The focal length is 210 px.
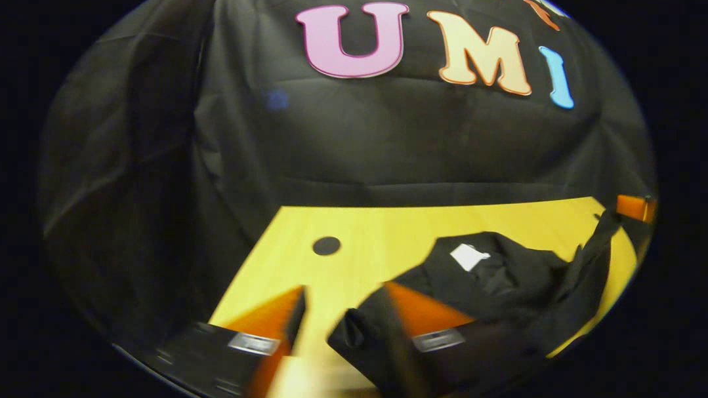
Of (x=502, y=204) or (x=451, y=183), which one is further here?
(x=451, y=183)

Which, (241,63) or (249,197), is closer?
(241,63)

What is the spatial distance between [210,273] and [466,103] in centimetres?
95.1

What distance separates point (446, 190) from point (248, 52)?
802 mm

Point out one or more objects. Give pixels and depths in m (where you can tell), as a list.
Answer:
- black garment (514, 286)
- small pale plate (253, 343)
- white tag (469, 256): 0.286 m

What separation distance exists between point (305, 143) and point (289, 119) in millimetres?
98

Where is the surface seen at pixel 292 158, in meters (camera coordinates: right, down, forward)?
(-0.183, -0.138, 0.595)

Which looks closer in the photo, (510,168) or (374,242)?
(374,242)

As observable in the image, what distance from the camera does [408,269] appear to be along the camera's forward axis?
286mm

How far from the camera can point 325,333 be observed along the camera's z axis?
0.626 ft

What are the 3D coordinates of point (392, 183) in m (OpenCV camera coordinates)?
(0.112, -0.050, 0.602)

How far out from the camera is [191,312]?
354 millimetres

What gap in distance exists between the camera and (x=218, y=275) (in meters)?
0.535

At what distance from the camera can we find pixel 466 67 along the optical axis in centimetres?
39.1

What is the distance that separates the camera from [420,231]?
371 millimetres

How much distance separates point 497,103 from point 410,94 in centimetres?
27.6

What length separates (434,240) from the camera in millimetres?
345

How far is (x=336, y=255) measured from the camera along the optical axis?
1.035 ft
